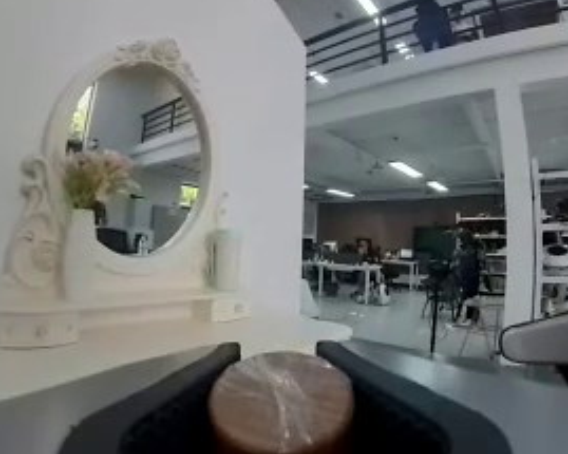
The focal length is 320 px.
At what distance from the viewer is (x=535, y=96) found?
2437mm

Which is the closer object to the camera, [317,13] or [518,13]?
[518,13]

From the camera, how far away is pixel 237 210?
3.717ft

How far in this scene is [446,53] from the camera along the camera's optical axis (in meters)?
2.543

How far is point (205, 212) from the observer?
1.014m

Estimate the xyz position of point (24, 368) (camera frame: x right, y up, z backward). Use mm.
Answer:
(-461, -267, -463)

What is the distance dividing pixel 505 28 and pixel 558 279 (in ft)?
7.843

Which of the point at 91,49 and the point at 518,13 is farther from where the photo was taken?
the point at 518,13

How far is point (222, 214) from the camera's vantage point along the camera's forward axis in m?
1.075

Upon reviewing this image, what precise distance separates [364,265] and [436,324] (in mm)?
2644

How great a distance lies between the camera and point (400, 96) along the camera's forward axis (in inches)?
115.30

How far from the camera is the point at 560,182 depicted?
7.453 feet

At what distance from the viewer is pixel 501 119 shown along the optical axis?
7.538 feet

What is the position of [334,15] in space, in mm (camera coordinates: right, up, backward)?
(915, 3722, -4868)

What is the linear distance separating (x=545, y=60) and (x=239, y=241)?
2.910 m

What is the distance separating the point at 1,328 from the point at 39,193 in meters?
0.315

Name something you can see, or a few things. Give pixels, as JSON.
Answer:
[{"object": "brown cap", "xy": [279, 419]}]

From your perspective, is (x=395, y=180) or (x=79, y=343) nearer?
(x=79, y=343)
